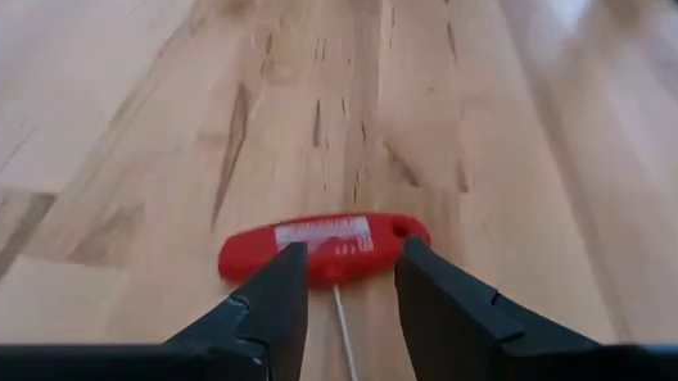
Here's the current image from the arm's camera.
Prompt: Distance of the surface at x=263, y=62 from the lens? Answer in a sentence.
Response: I'd estimate 10.1 inches.

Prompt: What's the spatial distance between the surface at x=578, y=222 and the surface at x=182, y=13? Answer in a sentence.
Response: That's roughly 11.0 inches.

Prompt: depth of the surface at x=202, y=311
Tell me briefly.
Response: Close to 5.8 inches.

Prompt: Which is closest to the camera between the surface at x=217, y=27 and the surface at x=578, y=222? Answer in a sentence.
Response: The surface at x=578, y=222 is the nearer one.

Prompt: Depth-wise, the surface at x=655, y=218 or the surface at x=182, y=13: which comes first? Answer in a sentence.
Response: The surface at x=655, y=218 is nearer the lens.

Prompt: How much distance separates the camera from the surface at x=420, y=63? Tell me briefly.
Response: 10.6 inches or so.

